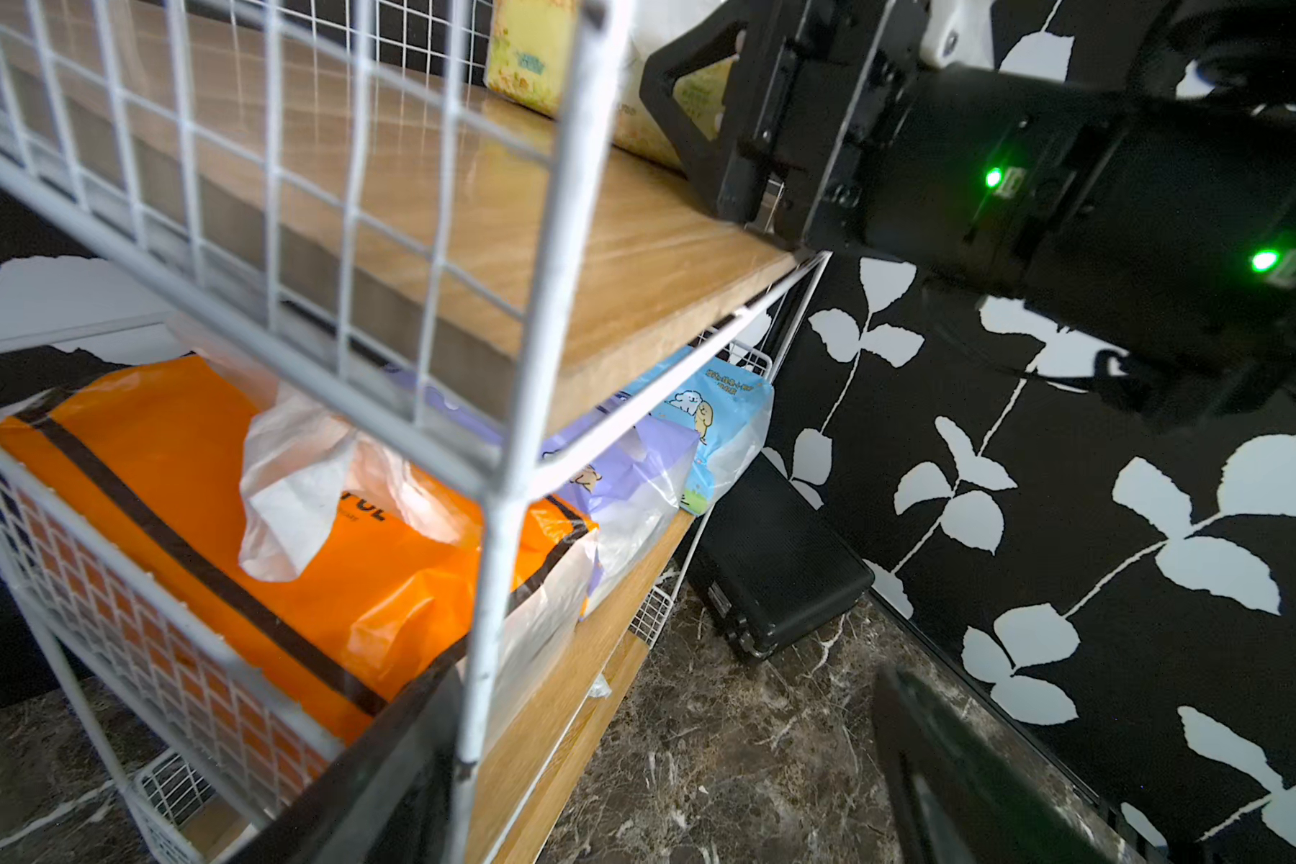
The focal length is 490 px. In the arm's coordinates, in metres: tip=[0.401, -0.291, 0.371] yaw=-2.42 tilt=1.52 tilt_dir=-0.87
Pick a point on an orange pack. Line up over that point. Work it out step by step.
Orange pack: at (187, 487)
Going straight down, the gripper lands: below the image
Gap right in the image ≈ -0.127 m
Gap up in the image ≈ 0.045 m
Image right, in the arm's axes = (cos(yaw), sin(yaw)) = (cos(-2.42), sin(-2.42)) = (-0.751, -0.661)
Image up, in the arm's axes = (-sin(yaw), cos(yaw)) = (0.661, -0.751)
Move = gap right × image right + gap up × image up = -0.127 × (-0.751, -0.661) + 0.045 × (0.661, -0.751) = (0.125, 0.050) m
New position = tip + move = (0.401, -0.291) + (0.125, 0.050) = (0.526, -0.241) m
Distance to move = √(0.125² + 0.050²) = 0.135 m
Already lined up (within 0.02 m)? 0.135 ≥ 0.02, so no
